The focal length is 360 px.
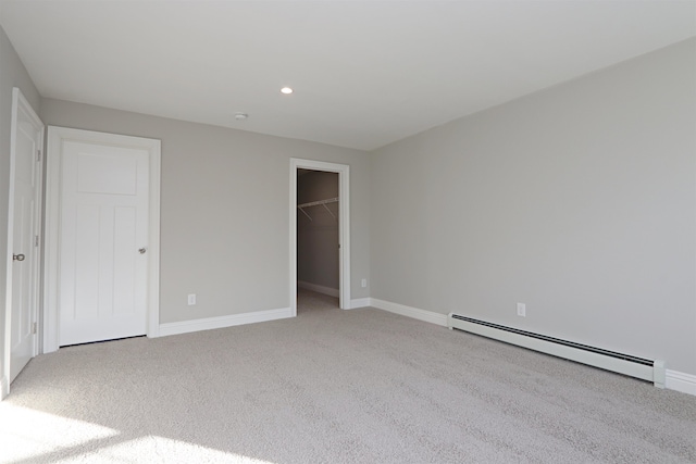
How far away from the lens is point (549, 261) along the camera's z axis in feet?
10.4

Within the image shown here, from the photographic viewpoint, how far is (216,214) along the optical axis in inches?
164

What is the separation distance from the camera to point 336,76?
297cm

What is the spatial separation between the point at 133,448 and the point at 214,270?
2.52m

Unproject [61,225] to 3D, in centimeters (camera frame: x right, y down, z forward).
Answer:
(-268, -6, 338)

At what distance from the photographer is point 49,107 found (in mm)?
3336

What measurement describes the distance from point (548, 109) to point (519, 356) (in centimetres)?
218

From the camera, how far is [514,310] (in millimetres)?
3449

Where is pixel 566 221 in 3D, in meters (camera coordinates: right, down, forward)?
(1.84, -0.09, 3.05)

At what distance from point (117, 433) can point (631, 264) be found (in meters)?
3.48

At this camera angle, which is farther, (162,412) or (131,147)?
(131,147)

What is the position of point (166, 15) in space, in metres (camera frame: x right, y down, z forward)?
(-1.08, -1.29, 2.15)

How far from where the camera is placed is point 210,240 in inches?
163

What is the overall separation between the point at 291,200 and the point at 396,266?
166 cm

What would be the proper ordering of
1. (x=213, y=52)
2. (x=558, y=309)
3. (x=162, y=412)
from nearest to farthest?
(x=162, y=412)
(x=213, y=52)
(x=558, y=309)

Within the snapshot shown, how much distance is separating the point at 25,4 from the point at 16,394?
2.40 metres

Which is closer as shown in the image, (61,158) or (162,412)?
(162,412)

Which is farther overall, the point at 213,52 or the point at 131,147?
the point at 131,147

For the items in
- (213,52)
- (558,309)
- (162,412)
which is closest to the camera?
(162,412)

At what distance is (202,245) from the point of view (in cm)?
408

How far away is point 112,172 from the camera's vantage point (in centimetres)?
365

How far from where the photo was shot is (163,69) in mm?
2805

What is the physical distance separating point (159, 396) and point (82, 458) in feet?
2.17
